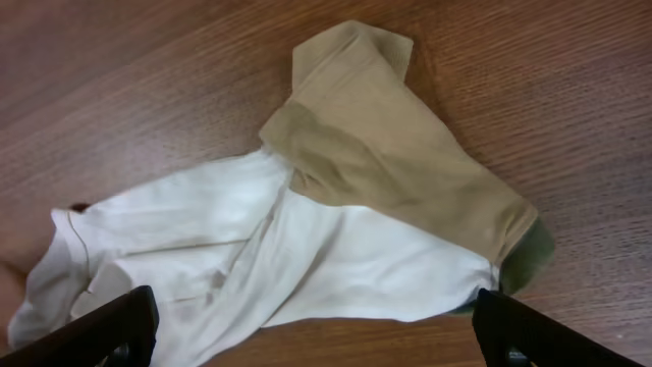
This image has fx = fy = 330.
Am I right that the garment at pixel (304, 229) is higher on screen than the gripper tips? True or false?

True.

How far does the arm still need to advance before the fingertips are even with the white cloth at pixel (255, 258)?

9.7 centimetres.

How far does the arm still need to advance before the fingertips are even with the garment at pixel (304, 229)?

9.8 centimetres.

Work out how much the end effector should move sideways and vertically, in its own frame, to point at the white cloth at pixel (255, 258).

4.3 centimetres left, 5.8 centimetres down.

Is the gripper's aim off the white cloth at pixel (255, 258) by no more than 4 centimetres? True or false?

False.

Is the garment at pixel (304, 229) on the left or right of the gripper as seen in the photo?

Left.

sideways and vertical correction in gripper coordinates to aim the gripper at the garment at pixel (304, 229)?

1.2 centimetres left, 3.8 centimetres down.

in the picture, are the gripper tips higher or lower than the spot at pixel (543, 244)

Lower.

